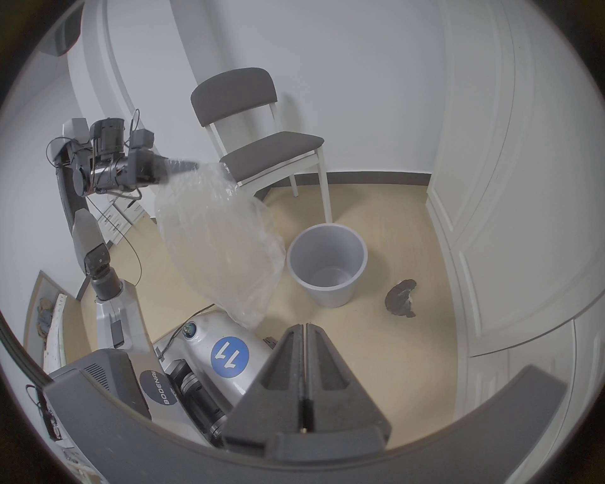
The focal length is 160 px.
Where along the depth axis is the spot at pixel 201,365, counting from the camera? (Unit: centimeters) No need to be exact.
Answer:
29 cm.
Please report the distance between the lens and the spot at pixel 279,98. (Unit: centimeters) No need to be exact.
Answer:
72 cm.
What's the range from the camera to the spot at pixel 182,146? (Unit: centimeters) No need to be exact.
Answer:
78 cm.
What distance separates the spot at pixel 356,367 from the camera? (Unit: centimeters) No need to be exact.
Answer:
43 cm.
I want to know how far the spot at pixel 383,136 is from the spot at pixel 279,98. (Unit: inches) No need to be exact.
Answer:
24 in.
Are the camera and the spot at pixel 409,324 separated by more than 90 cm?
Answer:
Nope.
